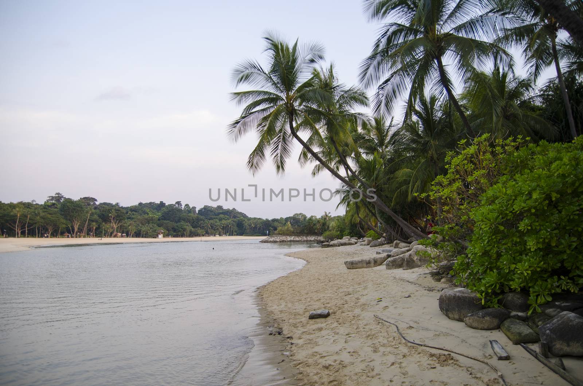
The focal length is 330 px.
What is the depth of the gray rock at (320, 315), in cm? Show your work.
Edges: (308, 315), (330, 313)
Real span: about 37.8 cm
Span in the image = sqrt((330 - 308)^2 + (315 - 313)^2) = 22 px
Distance = focal length * real span / span in the image = 330 * 37.8 / 22 = 567.0 cm
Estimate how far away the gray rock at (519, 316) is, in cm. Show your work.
Edges: (509, 315), (527, 316)
Real span: about 20.8 cm
Span in the image = sqrt((527 - 509)^2 + (316 - 315)^2) = 18 px
Distance = focal length * real span / span in the image = 330 * 20.8 / 18 = 381.3 cm
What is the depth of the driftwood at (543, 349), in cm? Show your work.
Edges: (543, 341), (545, 357)
Real span: about 15.3 cm
Span in the image = sqrt((545 - 543)^2 + (357 - 341)^2) = 16 px
Distance = focal length * real span / span in the image = 330 * 15.3 / 16 = 315.6 cm
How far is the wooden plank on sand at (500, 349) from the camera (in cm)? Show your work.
Edges: (491, 339), (505, 360)
Real span: about 24.0 cm
Span in the image = sqrt((505 - 491)^2 + (360 - 339)^2) = 25 px
Distance = focal length * real span / span in the image = 330 * 24.0 / 25 = 316.8 cm
